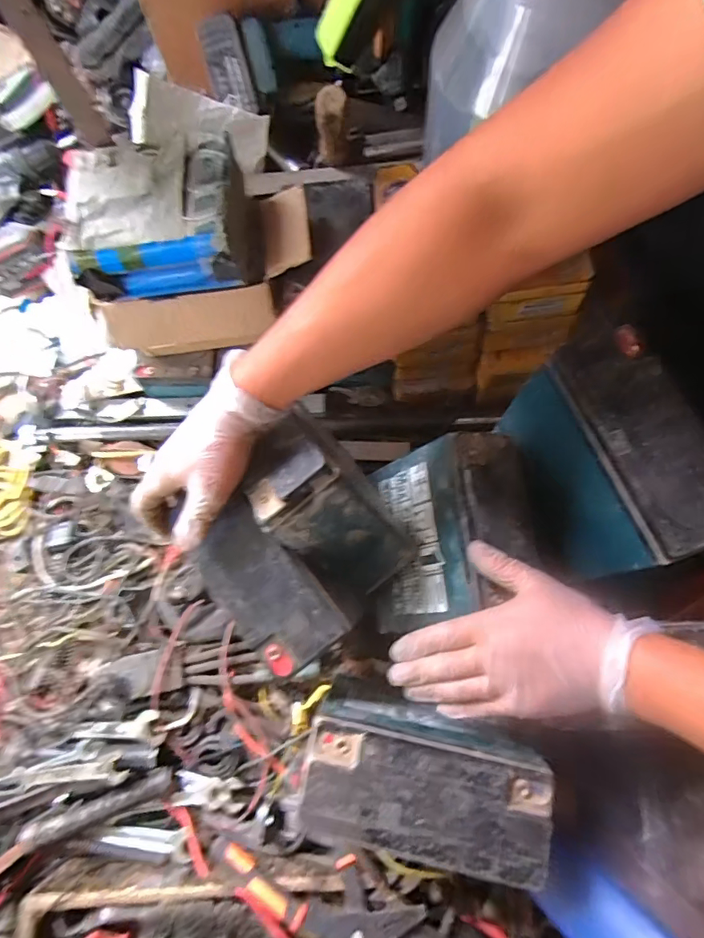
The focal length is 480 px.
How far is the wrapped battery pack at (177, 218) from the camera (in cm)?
44.0
